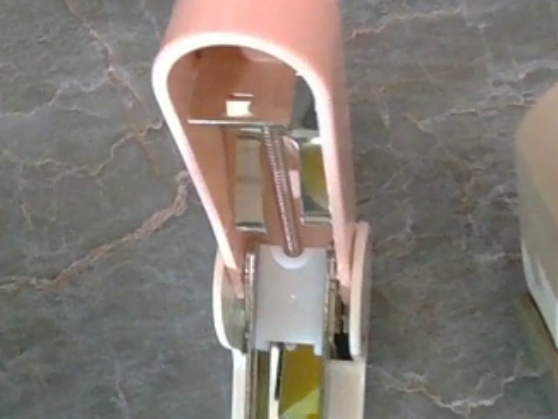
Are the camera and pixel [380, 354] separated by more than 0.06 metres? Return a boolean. True
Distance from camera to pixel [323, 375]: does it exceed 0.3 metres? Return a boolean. False
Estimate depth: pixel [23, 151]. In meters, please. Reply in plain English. Pixel [23, 151] is at a depth of 0.156 metres.
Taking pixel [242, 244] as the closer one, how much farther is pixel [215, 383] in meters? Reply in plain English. The depth gap between pixel [242, 244] and the farther pixel [215, 383] is 0.029 metres.
